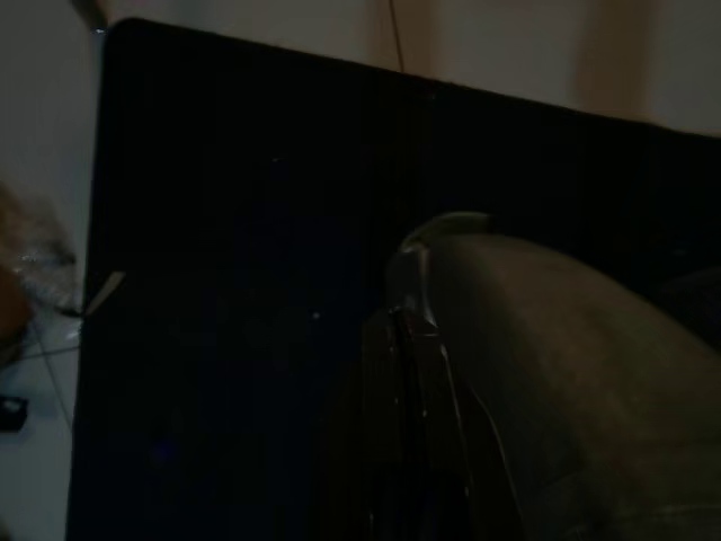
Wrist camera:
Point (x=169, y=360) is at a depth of 693 millimetres.
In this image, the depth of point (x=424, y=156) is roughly 683 millimetres.
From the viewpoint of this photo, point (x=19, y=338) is 670 millimetres away.
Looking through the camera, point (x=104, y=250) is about 661 millimetres away.
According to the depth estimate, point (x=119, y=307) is 677 millimetres from the camera.
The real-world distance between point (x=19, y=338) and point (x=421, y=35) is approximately 733 millimetres.
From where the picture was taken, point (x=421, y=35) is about 671 millimetres away.
